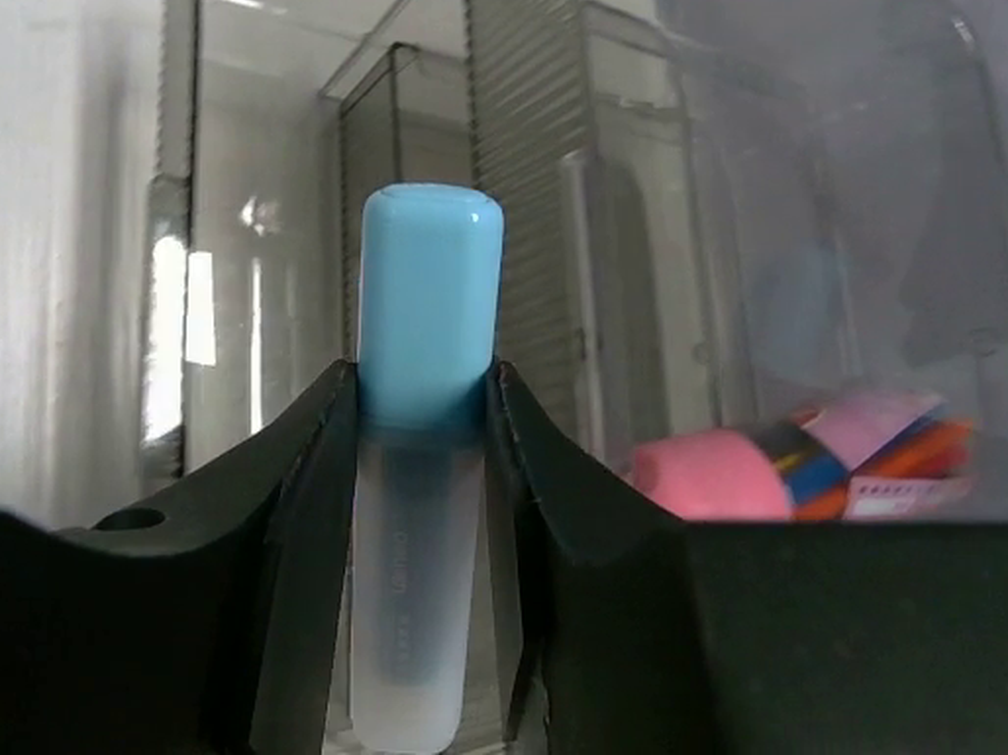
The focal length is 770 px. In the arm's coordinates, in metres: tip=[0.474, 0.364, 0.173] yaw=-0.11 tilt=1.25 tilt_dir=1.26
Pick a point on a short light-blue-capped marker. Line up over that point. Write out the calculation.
Short light-blue-capped marker: pixel (432, 255)
Spot straight below the gripper: (423, 381)
Error right in the image ≈ -0.013 m
Error up in the image ≈ 0.016 m
Image right, in the arm's axes = (cos(yaw), sin(yaw)) = (cos(-0.11), sin(-0.11)) = (0.994, -0.110)
Image up, in the arm's axes = (-sin(yaw), cos(yaw)) = (0.110, 0.994)
Move = error right × image right + error up × image up = -0.013 × (0.994, -0.110) + 0.016 × (0.110, 0.994) = (-0.011, 0.017) m
Target = tip + move = (0.474, 0.364) + (-0.011, 0.017) = (0.463, 0.381) m
Distance to move = √((-0.011)² + 0.017²) = 0.02025 m
Lined up to begin with (within 0.02 m)? 0.02025 ≥ 0.02, so no
